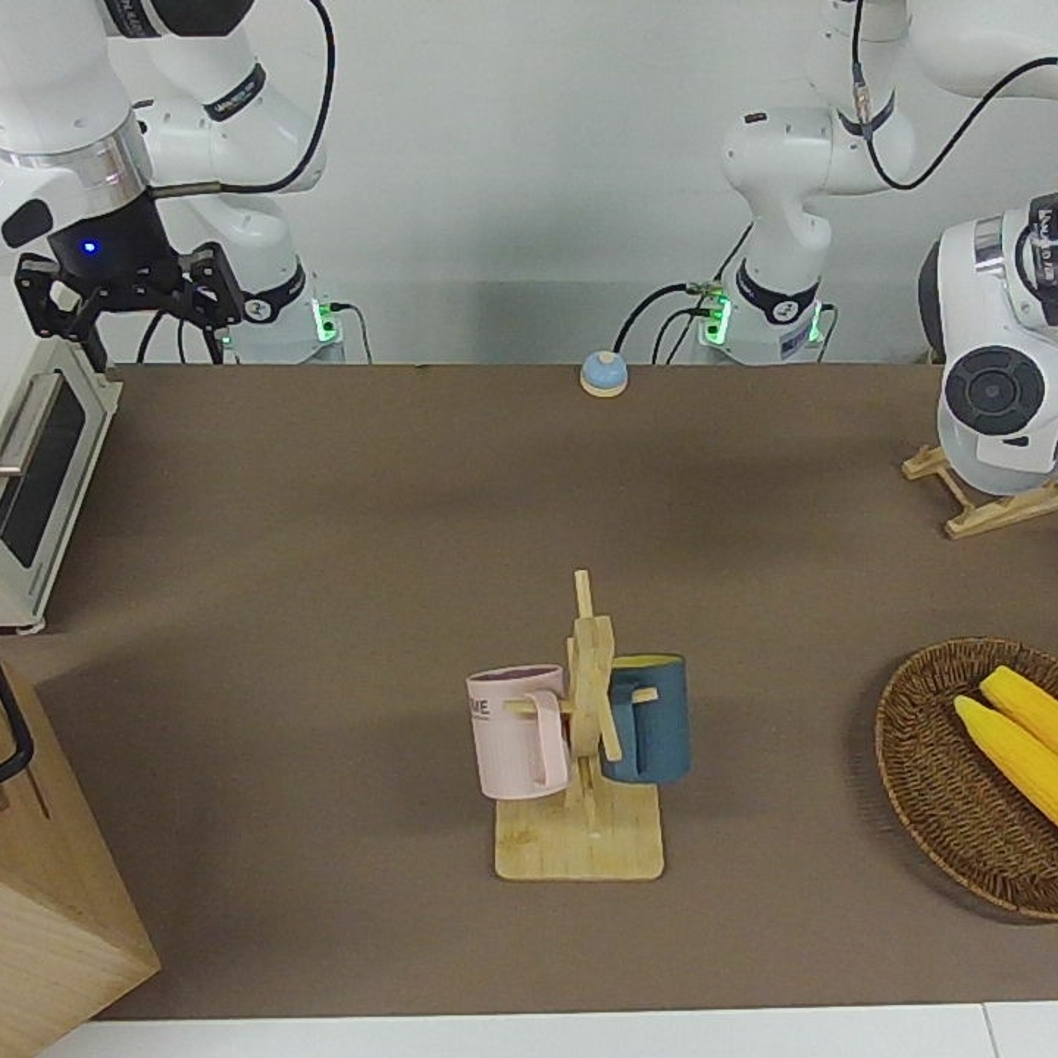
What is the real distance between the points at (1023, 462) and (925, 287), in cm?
20.4
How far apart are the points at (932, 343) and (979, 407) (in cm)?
8.3
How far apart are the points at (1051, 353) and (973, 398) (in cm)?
6.7
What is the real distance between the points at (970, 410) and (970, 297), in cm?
8.9
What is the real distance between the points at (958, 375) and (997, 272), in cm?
8.3
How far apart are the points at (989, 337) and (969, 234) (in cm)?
9.5
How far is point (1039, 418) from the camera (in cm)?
68.8
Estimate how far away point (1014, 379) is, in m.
0.677
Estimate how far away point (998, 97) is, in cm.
76.9
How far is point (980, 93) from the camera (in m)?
0.769
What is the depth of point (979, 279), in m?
0.702
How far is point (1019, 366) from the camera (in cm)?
67.3
